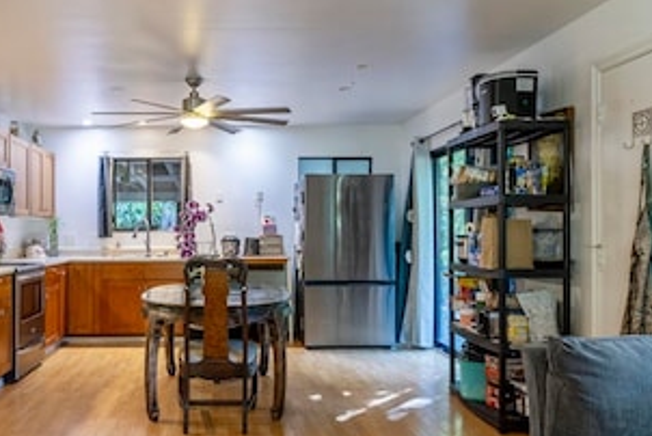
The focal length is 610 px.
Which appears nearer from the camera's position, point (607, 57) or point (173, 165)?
point (607, 57)

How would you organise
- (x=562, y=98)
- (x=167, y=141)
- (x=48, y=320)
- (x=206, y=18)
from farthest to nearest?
1. (x=167, y=141)
2. (x=48, y=320)
3. (x=562, y=98)
4. (x=206, y=18)

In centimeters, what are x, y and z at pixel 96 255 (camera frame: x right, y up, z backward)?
(-265, -43, -669)

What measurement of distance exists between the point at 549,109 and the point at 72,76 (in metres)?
3.35

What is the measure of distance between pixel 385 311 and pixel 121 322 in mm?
2715

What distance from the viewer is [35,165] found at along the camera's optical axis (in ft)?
19.1

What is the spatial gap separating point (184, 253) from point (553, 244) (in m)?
2.63

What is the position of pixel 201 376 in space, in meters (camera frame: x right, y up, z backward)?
(-0.74, -0.94, -3.50)

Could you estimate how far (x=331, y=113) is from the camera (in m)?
6.40

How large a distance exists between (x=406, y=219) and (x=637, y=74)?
3.36m

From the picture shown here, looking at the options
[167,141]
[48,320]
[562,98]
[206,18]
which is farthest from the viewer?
[167,141]

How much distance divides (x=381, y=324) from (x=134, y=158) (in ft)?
10.7

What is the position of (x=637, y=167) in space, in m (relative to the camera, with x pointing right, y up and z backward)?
(1.53, 0.24, -3.47)

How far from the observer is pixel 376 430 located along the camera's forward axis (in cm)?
365

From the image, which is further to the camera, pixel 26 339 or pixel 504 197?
pixel 26 339

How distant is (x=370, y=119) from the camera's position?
6.88 meters

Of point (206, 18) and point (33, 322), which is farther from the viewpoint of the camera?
point (33, 322)

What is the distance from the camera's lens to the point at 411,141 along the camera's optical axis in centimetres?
691

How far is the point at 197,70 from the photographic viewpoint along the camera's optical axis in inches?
177

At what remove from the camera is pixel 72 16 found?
329 cm

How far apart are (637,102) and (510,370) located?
159cm

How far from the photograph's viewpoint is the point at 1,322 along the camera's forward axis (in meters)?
4.15

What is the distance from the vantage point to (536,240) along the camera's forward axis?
406 cm
